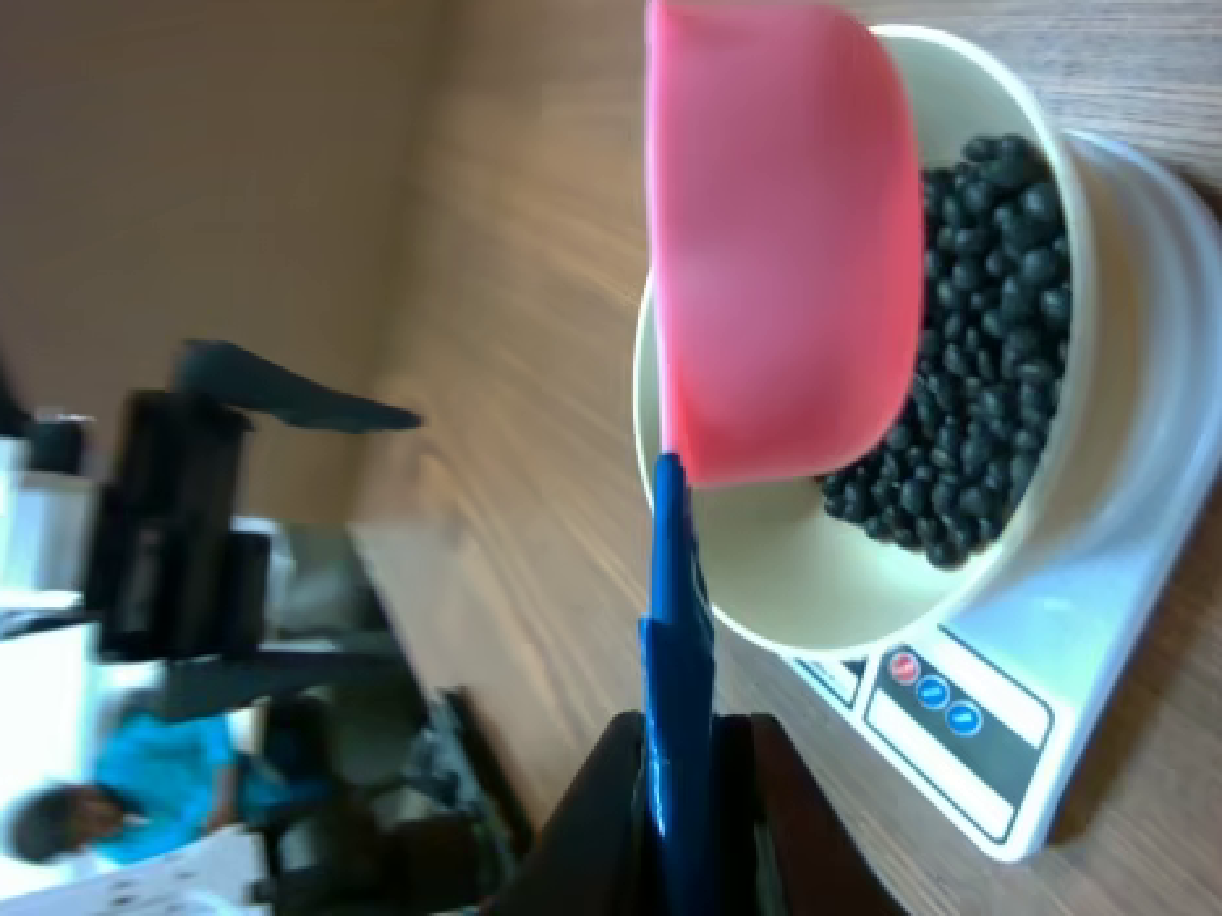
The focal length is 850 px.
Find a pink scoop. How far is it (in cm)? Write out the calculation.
Location: (781, 153)
Endpoints: (653, 243), (922, 229)
Span in pixels = sqrt((922 - 653)^2 + (243 - 229)^2) = 269 px
True span ≈ 4.2 cm
Depth = focal length * true span / span in pixels = 850 * 4.2 / 269 = 13.3 cm
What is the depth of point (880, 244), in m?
0.131
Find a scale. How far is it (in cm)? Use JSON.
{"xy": [974, 702], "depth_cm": 27.5}
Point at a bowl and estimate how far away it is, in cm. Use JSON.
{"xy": [822, 592], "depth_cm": 25.8}
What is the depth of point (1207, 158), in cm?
24.5
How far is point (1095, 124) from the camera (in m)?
0.274
